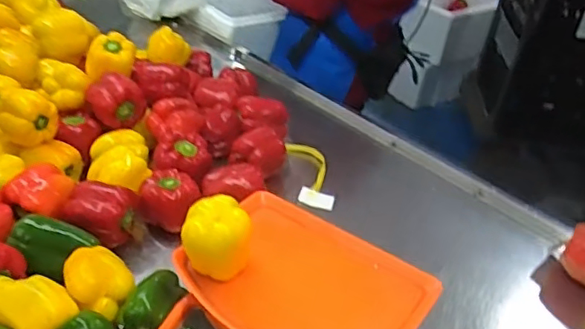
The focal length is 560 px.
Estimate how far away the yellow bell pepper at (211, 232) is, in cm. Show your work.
Edges: (218, 194), (218, 281)
True size: about 10.2 cm
Apparent size = 281 - 194 = 87 px
Depth = focal length * true size / apparent size = 560 * 10.2 / 87 = 65.7 cm
